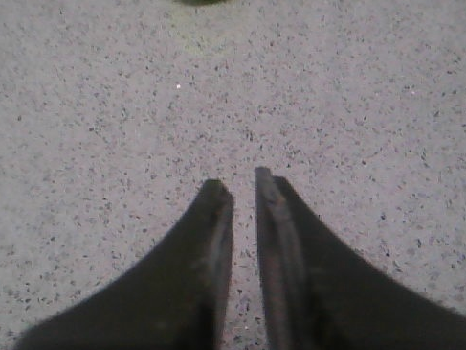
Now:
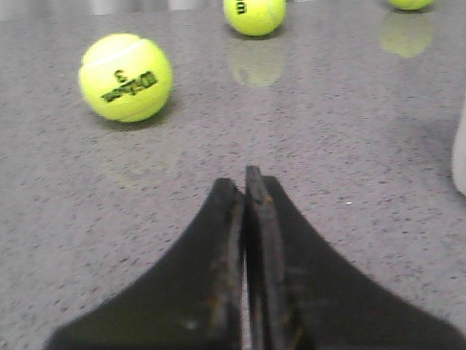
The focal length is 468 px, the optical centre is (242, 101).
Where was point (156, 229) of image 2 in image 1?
[230, 109]
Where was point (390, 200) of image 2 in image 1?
[457, 93]
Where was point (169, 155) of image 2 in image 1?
[240, 34]
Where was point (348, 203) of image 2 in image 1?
[414, 94]
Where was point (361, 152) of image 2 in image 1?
[433, 39]
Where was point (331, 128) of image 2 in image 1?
[405, 9]
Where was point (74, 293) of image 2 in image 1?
[162, 161]
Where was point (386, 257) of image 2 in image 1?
[444, 149]
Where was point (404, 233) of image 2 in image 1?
out of view
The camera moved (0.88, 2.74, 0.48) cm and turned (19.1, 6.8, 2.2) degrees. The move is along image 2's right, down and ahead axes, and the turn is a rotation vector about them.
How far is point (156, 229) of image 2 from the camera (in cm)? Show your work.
In image 1: (230, 109)
Lens distortion: small
Corrected for the turn = (230, 109) rotated by (-19.1, -6.8, -2.2) degrees = (174, 275)
Parallax in y = 275 - 229 = 46 px
Pixels from centre = 275 - 101 = 174 px
Depth = (focal length * move down - pixels from centre * move ahead) / parallax = (468 * 2.74 - 174 * 0.48) / 46 = (1282.32 - 83.52) / 46 = 1198.8 / 46 = 26.1 cm
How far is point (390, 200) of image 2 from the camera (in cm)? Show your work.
In image 1: (457, 93)
Lens distortion: small
Corrected for the turn = (457, 93) rotated by (-19.1, -6.8, -2.2) degrees = (403, 243)
Parallax in y = 243 - 200 = 43 px
Pixels from centre = 243 - 101 = 142 px
Depth = (focal length * move down - pixels from centre * move ahead) / parallax = (468 * 2.74 - 142 * 0.48) / 43 = (1282.32 - 68.16) / 43 = 1214.16 / 43 = 28.2 cm
